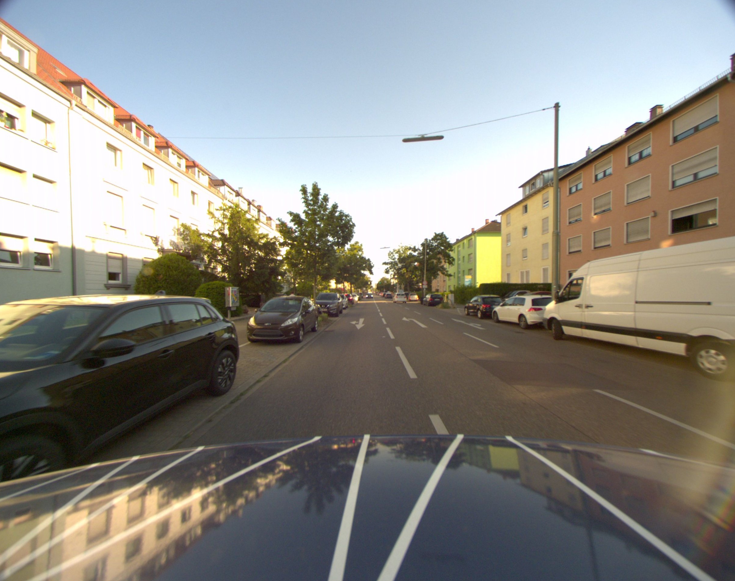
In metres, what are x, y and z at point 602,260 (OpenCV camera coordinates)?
(18.68, -2.38, 22.05)

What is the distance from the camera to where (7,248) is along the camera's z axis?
36.8 feet

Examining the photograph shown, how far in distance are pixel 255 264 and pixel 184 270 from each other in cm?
631

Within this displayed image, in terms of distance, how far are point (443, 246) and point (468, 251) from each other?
17.8m

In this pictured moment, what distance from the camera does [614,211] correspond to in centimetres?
2102

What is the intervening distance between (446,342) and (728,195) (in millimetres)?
17982

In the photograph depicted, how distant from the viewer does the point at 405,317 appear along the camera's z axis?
718 inches

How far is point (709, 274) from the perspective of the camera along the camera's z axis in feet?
16.9

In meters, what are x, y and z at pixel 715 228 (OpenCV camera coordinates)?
(18.42, -3.24, 14.71)

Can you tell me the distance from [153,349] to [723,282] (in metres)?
8.94

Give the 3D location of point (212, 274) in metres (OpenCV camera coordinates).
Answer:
(-12.32, -1.27, 21.91)

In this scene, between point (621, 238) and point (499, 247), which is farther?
point (499, 247)

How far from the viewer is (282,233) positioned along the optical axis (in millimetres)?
12906

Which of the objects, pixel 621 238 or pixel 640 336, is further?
pixel 621 238

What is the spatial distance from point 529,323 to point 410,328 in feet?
16.4

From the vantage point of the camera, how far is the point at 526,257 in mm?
32989

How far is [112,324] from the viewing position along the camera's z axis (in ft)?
8.82

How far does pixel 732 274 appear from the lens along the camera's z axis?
4.83 metres

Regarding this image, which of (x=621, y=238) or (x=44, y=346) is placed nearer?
(x=44, y=346)

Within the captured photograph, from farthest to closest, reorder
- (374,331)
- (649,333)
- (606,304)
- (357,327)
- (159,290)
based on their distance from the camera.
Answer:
(159,290), (357,327), (374,331), (606,304), (649,333)

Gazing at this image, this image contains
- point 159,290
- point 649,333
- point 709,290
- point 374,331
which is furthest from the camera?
point 159,290

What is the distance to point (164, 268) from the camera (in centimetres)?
1570

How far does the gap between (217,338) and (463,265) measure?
5520 cm
